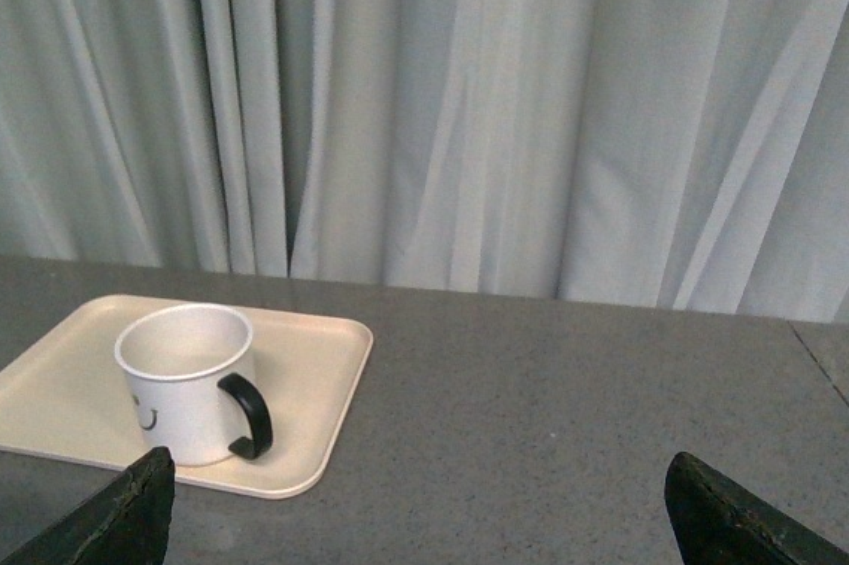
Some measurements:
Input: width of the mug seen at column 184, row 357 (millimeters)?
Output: 83 mm
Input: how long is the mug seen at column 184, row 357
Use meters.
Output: 0.119 m
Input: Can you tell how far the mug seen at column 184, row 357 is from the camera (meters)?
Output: 0.461 m
